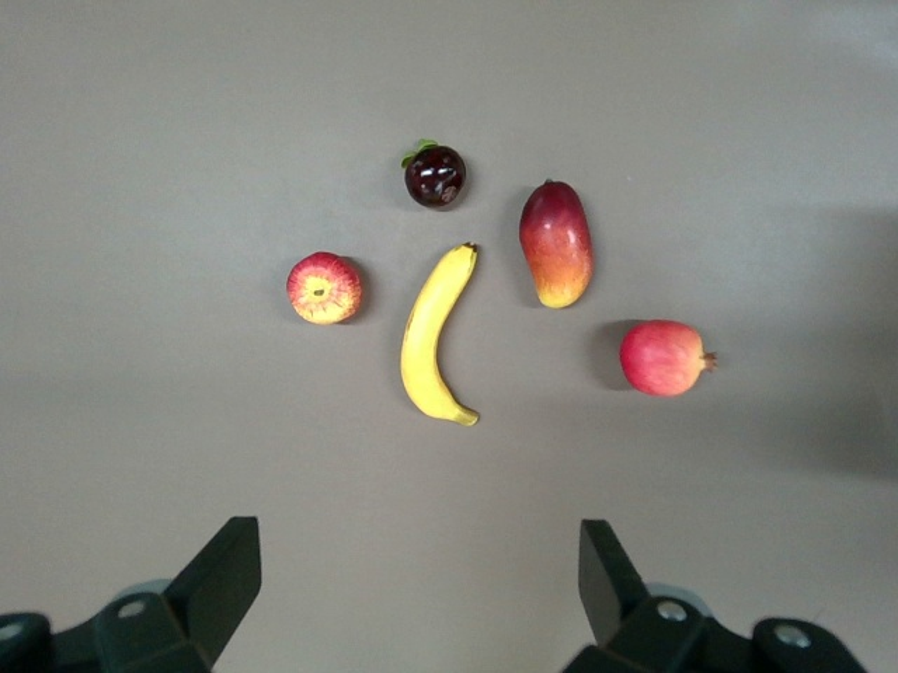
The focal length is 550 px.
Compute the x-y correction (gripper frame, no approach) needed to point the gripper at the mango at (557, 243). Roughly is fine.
Right by 11 centimetres, up by 12 centimetres.
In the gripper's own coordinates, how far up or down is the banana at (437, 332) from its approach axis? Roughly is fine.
Up by 4 centimetres.
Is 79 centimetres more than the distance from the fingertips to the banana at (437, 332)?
Yes.
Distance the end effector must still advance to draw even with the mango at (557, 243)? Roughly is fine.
About 36 centimetres.
